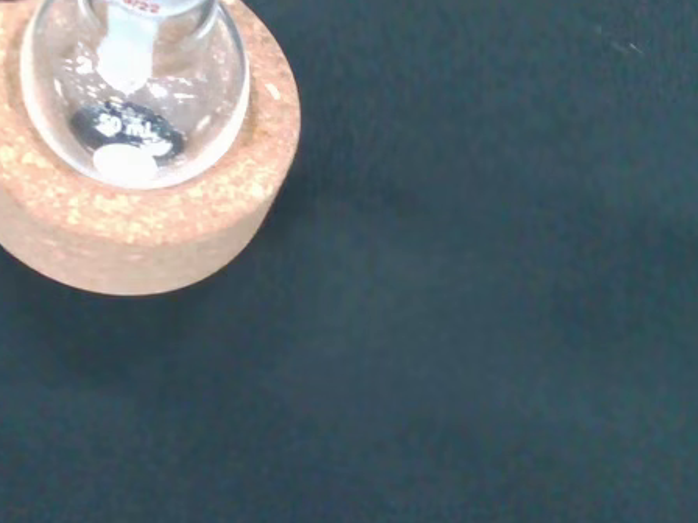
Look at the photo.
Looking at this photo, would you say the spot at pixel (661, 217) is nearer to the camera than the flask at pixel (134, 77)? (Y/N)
N
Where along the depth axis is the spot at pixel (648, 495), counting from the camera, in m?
0.246 meters
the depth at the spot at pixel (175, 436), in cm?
21.3 centimeters
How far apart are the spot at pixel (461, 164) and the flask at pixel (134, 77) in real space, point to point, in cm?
10.7 centimeters
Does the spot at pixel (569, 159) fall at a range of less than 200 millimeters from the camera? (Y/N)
N
